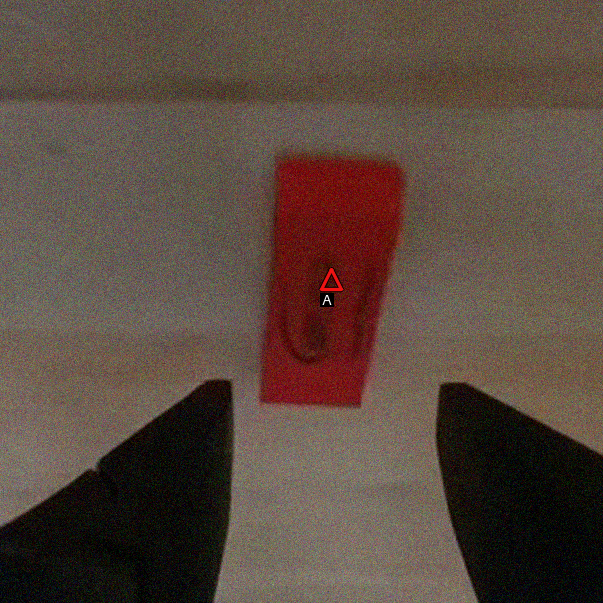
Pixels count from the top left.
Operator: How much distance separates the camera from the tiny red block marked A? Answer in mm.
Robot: It's roughly 119 millimetres from the lens.
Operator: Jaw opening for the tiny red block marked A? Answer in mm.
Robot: 20 millimetres
